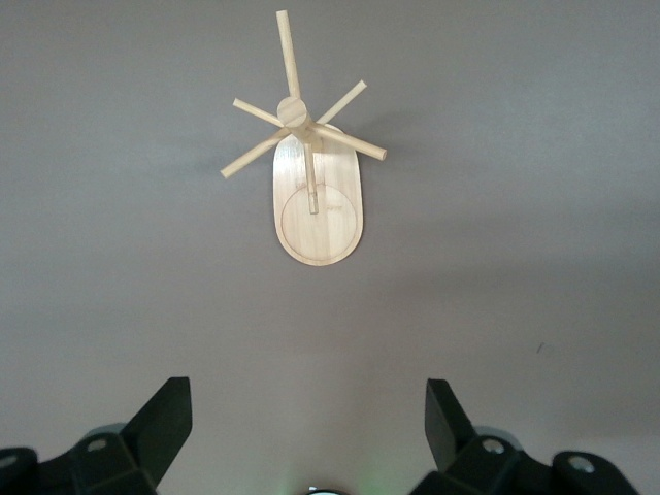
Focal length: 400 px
Is the distance from the camera to the rack at pixel x=294, y=113 smaller than the distance from the camera to the spot at x=171, y=66? True or false?
Answer: True.
Tell me how far into the scene the spot at x=23, y=354 sits, measured from the camera. Report lengths in centimetres. Round it.
Answer: 68 centimeters.
What depth would a depth sensor at the camera report for the spot at x=568, y=18 (centimetres)? Round it.
Answer: 58 centimeters.
So how far away from us is the spot at x=215, y=70 in this picture (centimetres)? Round it.
Answer: 60 centimeters.
What's the depth to the spot at x=556, y=362 (centimetres)? Round it.
Answer: 67 centimeters.
Taking 40 centimeters as the threshold, is the spot at x=443, y=205 beyond it from the camera? True or false?
Answer: True.
How far does the spot at x=210, y=418 lie from the point of view of this shot (centimetres)? Round it.
Answer: 69 centimeters.
